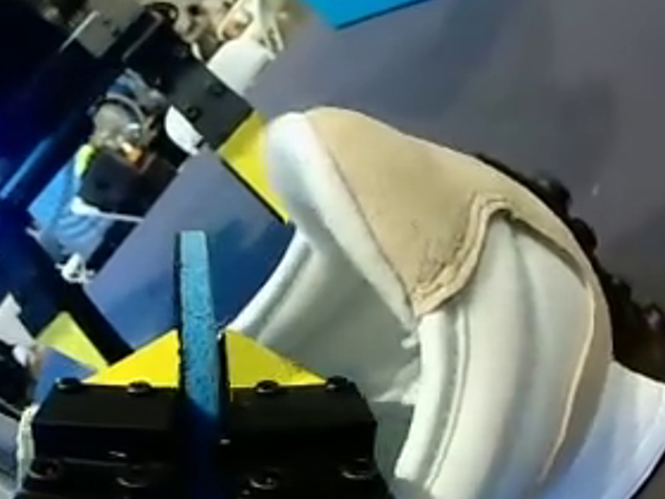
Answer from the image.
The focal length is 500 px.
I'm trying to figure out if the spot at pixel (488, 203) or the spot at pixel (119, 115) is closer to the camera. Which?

spot at pixel (488, 203)

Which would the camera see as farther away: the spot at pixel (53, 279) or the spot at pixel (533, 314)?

spot at pixel (53, 279)

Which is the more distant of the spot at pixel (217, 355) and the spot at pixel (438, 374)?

spot at pixel (217, 355)

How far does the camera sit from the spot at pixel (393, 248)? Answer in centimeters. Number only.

7.6

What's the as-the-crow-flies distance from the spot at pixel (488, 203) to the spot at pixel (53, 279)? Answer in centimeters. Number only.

17.3

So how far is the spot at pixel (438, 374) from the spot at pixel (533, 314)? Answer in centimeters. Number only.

2.0

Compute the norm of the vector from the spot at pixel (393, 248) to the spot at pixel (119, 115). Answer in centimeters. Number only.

326.6

